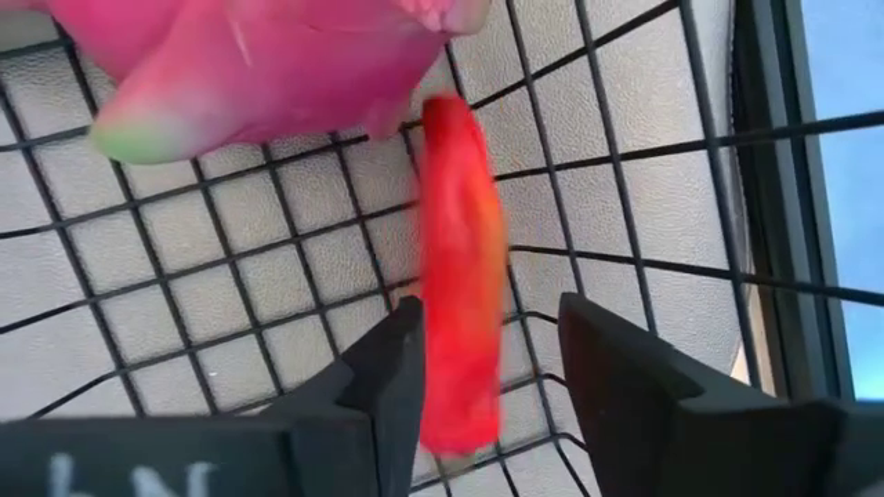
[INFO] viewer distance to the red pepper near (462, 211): 14.1 centimetres
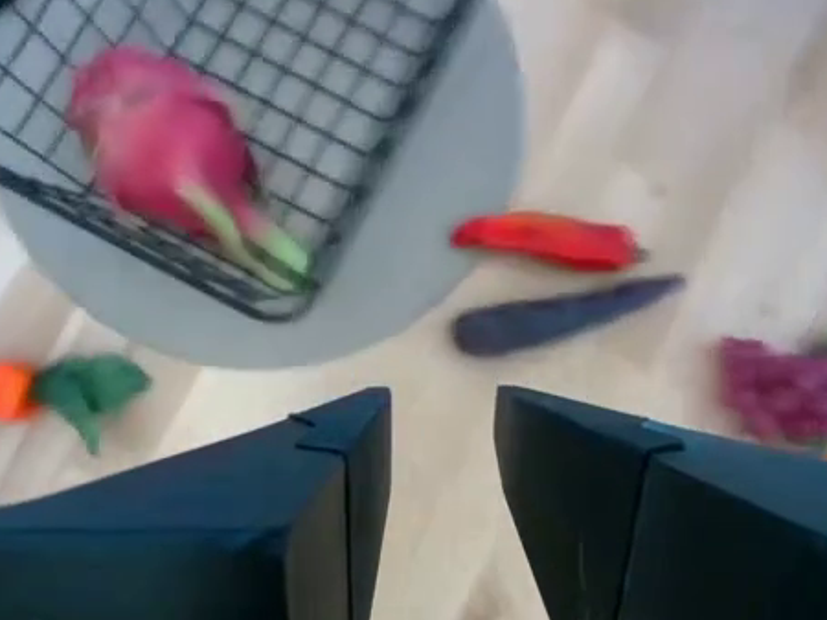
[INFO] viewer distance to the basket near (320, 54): 43.6 centimetres
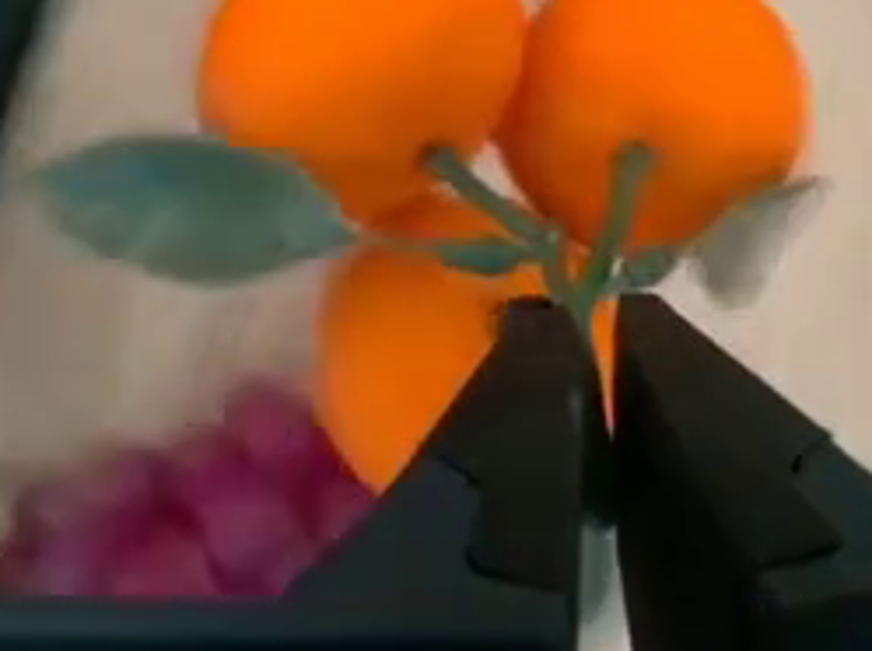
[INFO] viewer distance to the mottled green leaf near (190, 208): 13.3 centimetres
